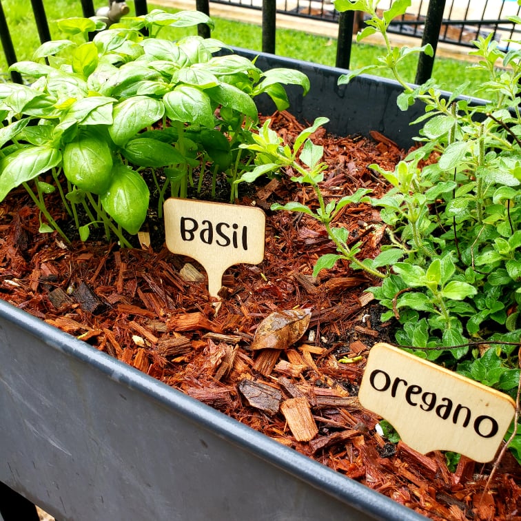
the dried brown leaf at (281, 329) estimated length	5 centimetres.
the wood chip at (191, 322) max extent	4 centimetres.
